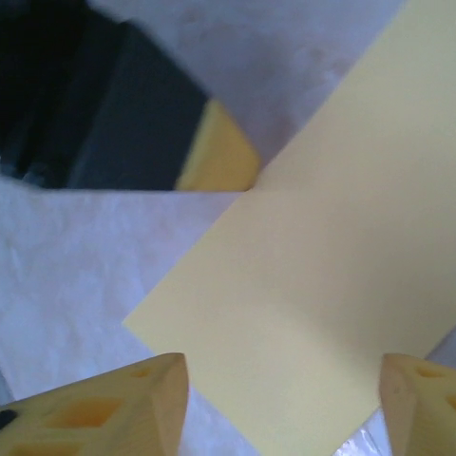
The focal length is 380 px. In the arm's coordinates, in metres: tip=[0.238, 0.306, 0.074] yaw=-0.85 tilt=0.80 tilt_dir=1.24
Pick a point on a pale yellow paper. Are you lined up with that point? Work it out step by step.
Pale yellow paper: at (444, 156)
Going straight down, the gripper lands at: (356, 352)
Error right in the picture: about 0.040 m
Error up in the picture: about 0.076 m
Picture right, in the arm's axes = (cos(yaw), sin(yaw)) = (cos(-0.85), sin(-0.85)) = (0.660, -0.751)
Picture up, in the arm's axes = (-sin(yaw), cos(yaw)) = (0.751, 0.660)
Move = error right * picture right + error up * picture up = 0.040 * (0.660, -0.751) + 0.076 * (0.751, 0.660) = (0.083, 0.020) m
Goal = tip + move = (0.238, 0.306) + (0.083, 0.020) = (0.321, 0.326) m
Distance to move = sqrt(0.083^2 + 0.020^2) = 0.085 m
Lined up (within 0.02 m)? 0.085 >= 0.02, so no
